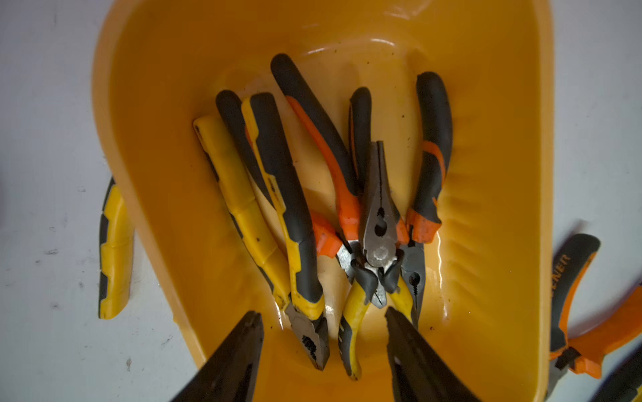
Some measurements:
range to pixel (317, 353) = 15.9 cm
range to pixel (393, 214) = 13.0 cm
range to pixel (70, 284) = 15.4 cm
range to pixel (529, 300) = 11.6 cm
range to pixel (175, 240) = 9.5 cm
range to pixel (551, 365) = 18.7 cm
